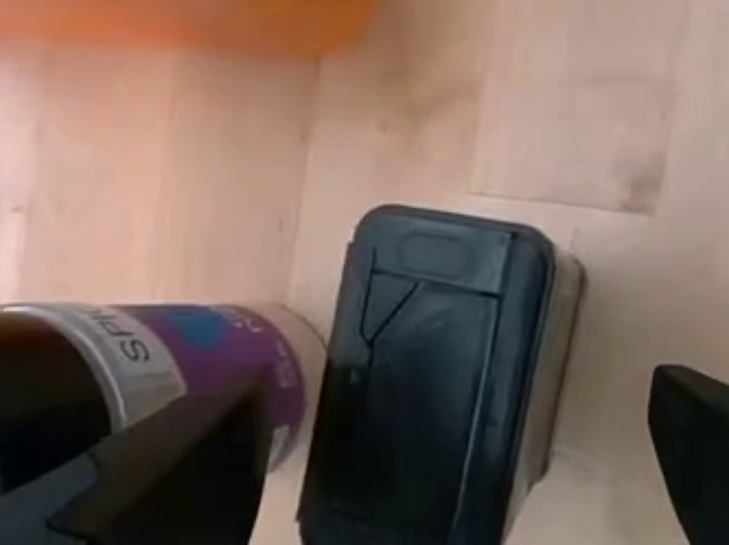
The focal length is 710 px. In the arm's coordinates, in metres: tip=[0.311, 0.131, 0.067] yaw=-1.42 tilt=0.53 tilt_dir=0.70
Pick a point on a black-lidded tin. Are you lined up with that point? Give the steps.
Black-lidded tin: at (436, 401)
Where the gripper would land: (463, 404)
Gap right in the picture ~ -0.002 m
Gap up in the picture ~ 0.000 m
Picture right, in the arm's axes = (cos(yaw), sin(yaw)) = (cos(-1.42), sin(-1.42)) = (0.150, -0.989)
Picture up, in the arm's axes = (-sin(yaw), cos(yaw)) = (0.989, 0.150)
Move = gap right * picture right + gap up * picture up = -0.002 * (0.150, -0.989) + 0.000 * (0.989, 0.150) = (0.000, 0.002) m
Goal = tip + move = (0.311, 0.131) + (0.000, 0.002) = (0.311, 0.133) m
Length of the move = sqrt(0.000**2 + 0.002**2) = 0.002 m
Lined up (within 0.02 m)? 0.002 < 0.02, so yes
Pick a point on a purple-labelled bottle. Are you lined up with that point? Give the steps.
Purple-labelled bottle: at (22, 388)
Where the gripper would land: (463, 404)
Gap right in the picture ~ -0.057 m
Gap up in the picture ~ 0.003 m
Picture right, in the arm's axes = (cos(yaw), sin(yaw)) = (cos(-1.42), sin(-1.42)) = (0.150, -0.989)
Picture up, in the arm's axes = (-sin(yaw), cos(yaw)) = (0.989, 0.150)
Move = gap right * picture right + gap up * picture up = -0.057 * (0.150, -0.989) + 0.003 * (0.989, 0.150) = (-0.006, 0.057) m
Goal = tip + move = (0.311, 0.131) + (-0.006, 0.057) = (0.305, 0.188) m
Length of the move = sqrt((-0.006)**2 + 0.057**2) = 0.057 m
Lined up (within 0.02 m)? 0.057 >= 0.02, so no
